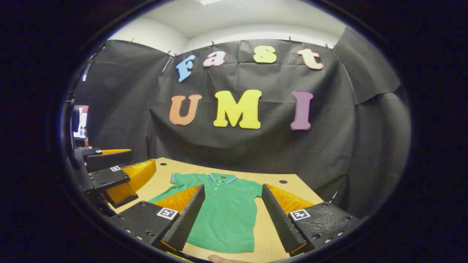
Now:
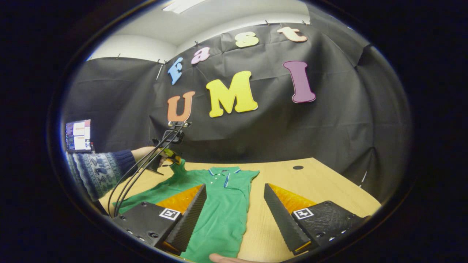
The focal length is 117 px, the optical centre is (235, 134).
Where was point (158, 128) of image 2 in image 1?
[157, 124]
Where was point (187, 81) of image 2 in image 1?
[195, 82]
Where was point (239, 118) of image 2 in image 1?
[241, 132]
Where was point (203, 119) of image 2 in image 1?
[206, 125]
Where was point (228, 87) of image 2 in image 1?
[236, 102]
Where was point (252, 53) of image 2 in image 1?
[267, 72]
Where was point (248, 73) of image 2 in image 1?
[259, 93]
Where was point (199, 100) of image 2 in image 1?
[205, 106]
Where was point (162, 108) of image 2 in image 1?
[164, 104]
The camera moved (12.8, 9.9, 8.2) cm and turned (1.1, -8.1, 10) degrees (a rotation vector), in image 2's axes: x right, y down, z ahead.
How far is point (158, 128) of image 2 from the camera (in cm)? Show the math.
Same point in image 1: (157, 124)
Lens distortion: too large to triangulate
Depth by eye ≈ 96.4 cm
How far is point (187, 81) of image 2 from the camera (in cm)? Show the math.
Same point in image 1: (195, 82)
Lens distortion: too large to triangulate
Depth by eye ≈ 89.9 cm
